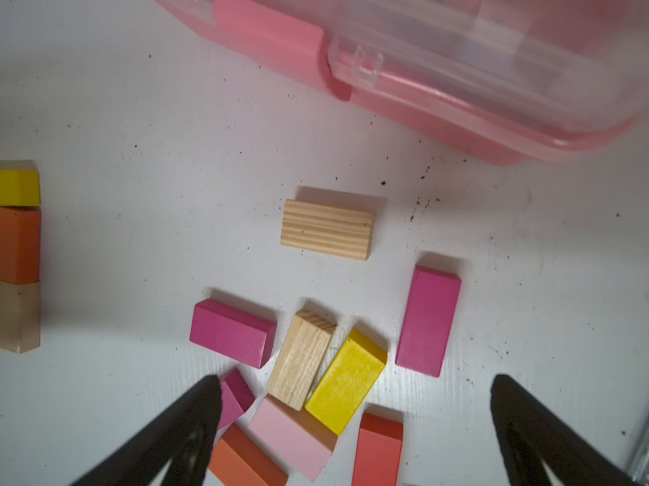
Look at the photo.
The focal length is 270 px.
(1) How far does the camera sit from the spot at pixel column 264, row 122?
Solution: Approx. 201 millimetres.
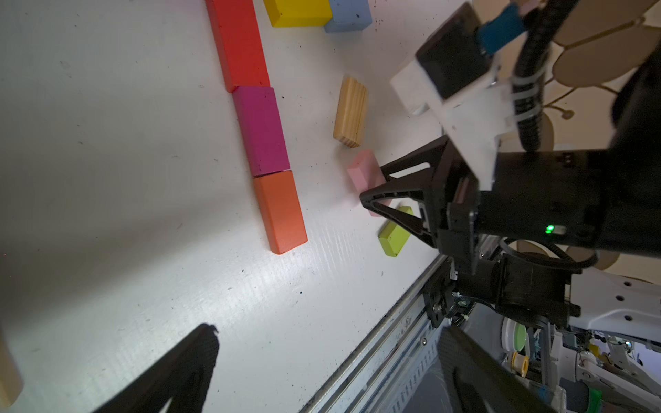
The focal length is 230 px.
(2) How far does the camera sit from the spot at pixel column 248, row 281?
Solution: Approx. 182 millimetres.
